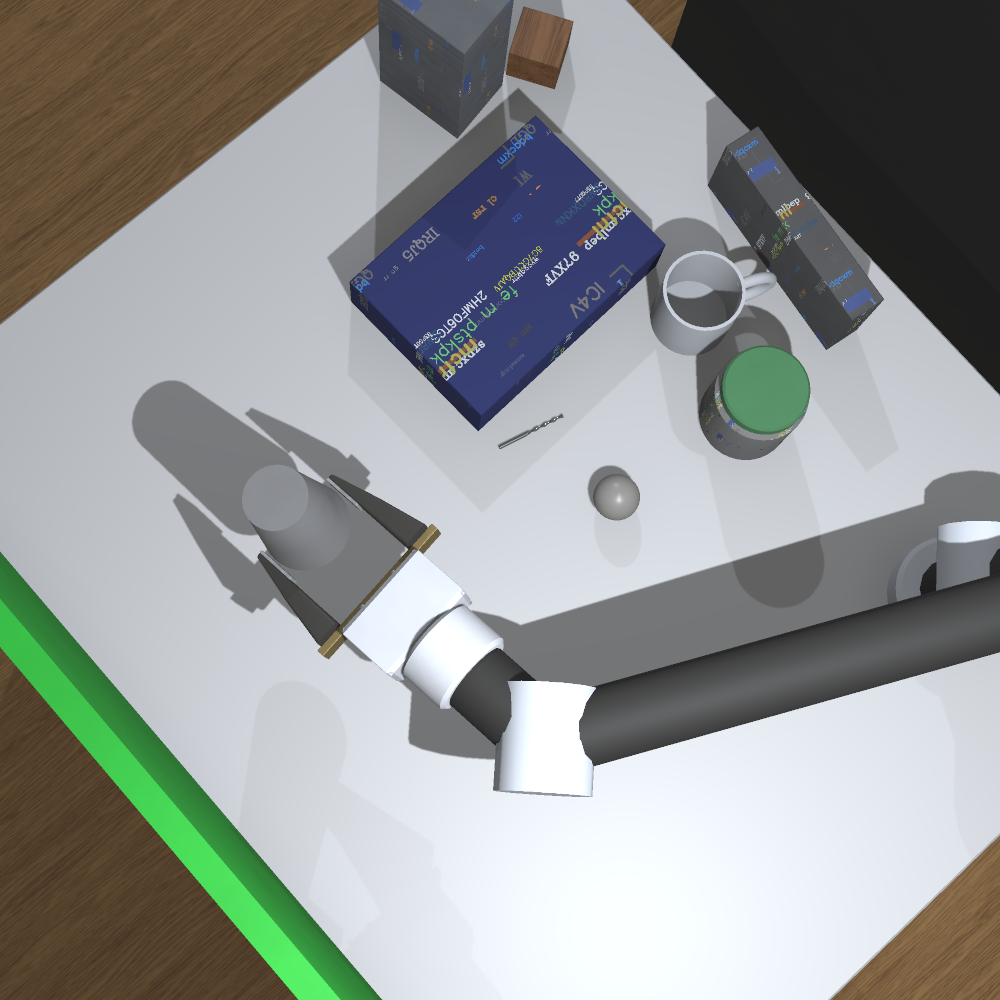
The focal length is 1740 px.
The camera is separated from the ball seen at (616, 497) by 4.8 feet.
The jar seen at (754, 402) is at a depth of 4.6 feet.
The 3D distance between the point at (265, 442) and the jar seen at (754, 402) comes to 1.4 feet.
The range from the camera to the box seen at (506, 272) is 4.8 feet.
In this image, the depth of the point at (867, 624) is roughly 4.1 feet.
